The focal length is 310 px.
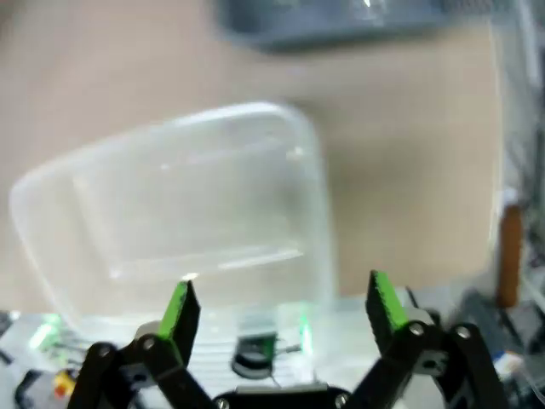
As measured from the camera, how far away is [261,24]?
0.888 ft

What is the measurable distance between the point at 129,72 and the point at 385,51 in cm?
27.6

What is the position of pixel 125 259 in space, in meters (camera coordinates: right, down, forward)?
(-0.199, 0.066, 0.381)

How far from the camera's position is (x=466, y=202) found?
320 millimetres

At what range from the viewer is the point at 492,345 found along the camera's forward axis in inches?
43.65

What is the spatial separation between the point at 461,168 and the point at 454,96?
82mm

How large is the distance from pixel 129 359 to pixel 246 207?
25.9cm

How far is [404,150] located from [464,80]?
11.0cm

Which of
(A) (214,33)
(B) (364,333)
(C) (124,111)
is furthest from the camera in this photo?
(B) (364,333)

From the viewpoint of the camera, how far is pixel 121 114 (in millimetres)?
314

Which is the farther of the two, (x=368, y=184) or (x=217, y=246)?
(x=217, y=246)

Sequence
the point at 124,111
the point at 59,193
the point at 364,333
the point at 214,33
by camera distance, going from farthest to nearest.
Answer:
the point at 364,333 → the point at 59,193 → the point at 124,111 → the point at 214,33

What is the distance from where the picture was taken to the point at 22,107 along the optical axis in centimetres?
31.5

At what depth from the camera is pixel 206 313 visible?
1.326ft

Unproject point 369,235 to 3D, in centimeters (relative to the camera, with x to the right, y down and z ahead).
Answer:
(11.1, 2.9, 34.5)

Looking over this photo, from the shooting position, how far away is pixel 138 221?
0.359m

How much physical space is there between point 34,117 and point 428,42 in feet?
1.629

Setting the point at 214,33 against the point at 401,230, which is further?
the point at 401,230

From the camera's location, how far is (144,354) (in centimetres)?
9.1

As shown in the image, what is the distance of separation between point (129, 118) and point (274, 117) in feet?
0.545

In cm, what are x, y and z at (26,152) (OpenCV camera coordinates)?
(-35.3, -8.4, 33.7)

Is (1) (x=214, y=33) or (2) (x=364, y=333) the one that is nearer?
(1) (x=214, y=33)

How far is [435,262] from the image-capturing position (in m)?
0.352
